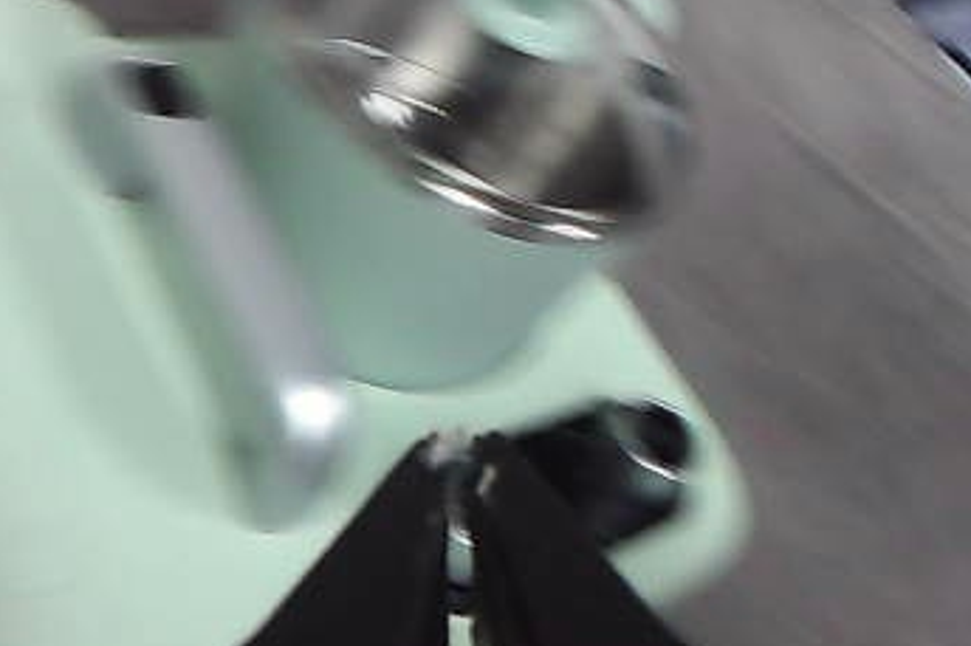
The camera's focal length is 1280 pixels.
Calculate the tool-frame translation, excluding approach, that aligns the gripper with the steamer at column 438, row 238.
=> It's 7 mm left and 76 mm down.
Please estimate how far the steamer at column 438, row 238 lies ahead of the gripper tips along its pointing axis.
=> Around 233 mm to go.
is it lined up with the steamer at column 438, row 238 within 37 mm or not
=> Nope
